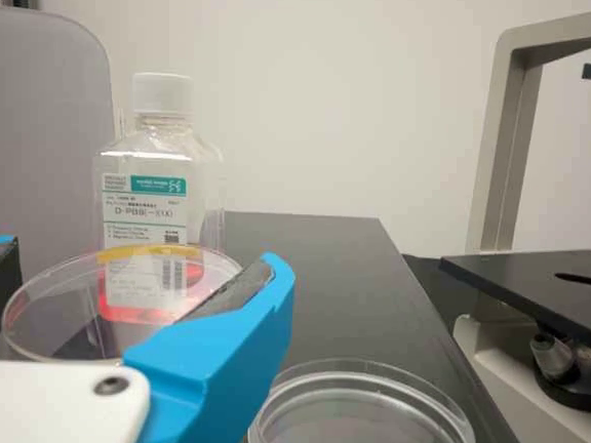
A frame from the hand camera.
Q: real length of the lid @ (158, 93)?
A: 0.036 m
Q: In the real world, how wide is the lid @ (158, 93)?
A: 0.025 m
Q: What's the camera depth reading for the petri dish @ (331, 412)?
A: 0.215 m
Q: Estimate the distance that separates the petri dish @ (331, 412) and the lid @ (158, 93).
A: 0.212 m
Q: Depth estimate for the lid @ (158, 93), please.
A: 0.284 m
